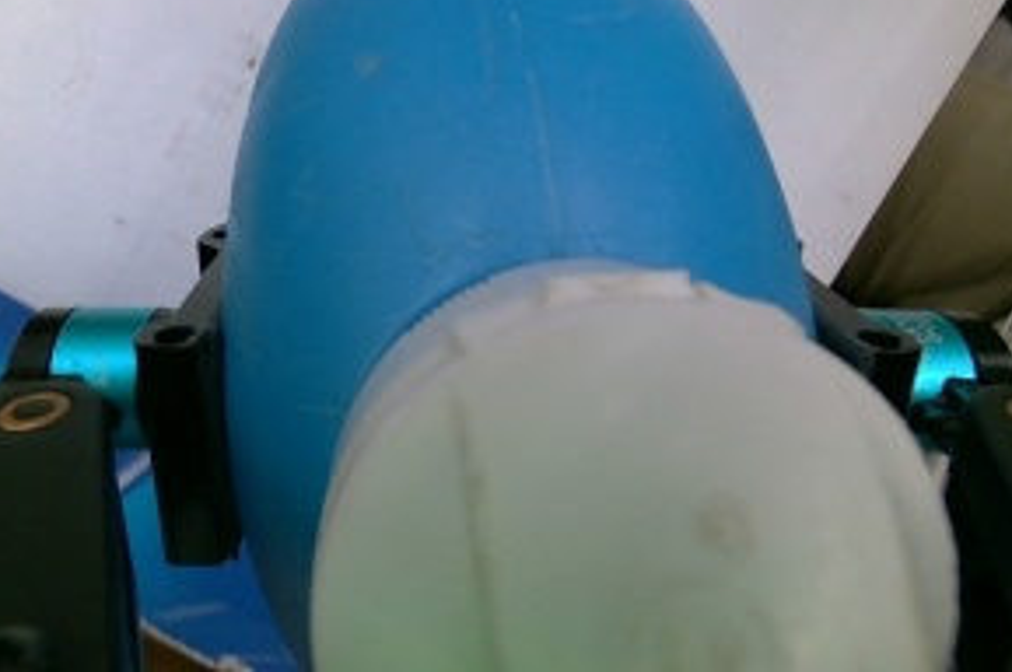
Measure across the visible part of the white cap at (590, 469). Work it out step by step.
Physical size ≈ 5.0 cm
Endpoints: (334, 469), (929, 469)
Size in pixels = 929 − 334 = 595 px
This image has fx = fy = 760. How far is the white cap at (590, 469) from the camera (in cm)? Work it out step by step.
Distance from the camera = focal length × physical size / size in pixels = 760 × 5.0 / 595 = 6.4 cm
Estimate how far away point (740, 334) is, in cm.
6.5
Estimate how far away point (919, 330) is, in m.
0.104
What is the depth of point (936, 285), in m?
0.517
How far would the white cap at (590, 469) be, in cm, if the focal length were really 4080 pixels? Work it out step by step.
Distance from the camera = focal length × physical size / size in pixels = 4080 × 5.0 / 595 = 34.3 cm
